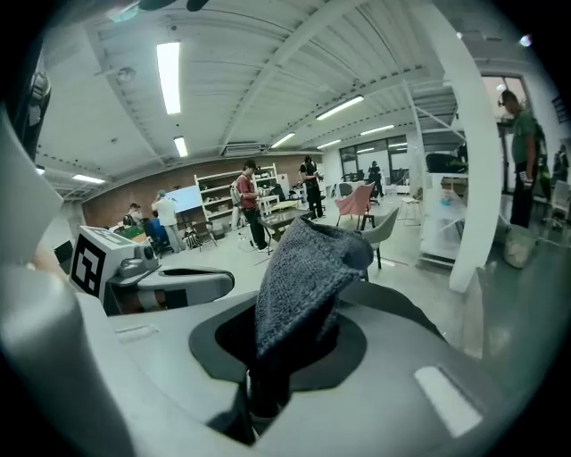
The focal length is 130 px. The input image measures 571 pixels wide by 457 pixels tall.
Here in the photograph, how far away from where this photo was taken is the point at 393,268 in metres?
1.267

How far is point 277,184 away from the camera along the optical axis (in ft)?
17.499

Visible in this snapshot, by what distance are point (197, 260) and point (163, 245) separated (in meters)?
1.934

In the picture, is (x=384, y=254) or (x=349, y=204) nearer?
(x=384, y=254)

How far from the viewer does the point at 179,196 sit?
3804 millimetres

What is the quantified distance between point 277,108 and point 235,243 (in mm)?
3321

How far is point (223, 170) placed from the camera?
15.625 feet

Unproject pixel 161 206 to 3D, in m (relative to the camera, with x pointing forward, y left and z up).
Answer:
(2.711, 3.043, 0.469)

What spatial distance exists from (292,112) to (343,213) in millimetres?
2816

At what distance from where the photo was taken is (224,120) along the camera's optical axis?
2.538 m

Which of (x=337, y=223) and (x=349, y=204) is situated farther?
(x=337, y=223)

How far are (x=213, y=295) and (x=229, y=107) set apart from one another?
3321 mm

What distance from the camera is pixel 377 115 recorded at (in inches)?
120.96

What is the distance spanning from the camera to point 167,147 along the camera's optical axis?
2.769m

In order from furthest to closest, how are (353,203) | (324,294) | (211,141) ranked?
(211,141) > (353,203) > (324,294)

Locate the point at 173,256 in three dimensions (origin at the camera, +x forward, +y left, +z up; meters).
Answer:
(2.911, 2.852, -0.815)

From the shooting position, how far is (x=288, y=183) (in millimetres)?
5783

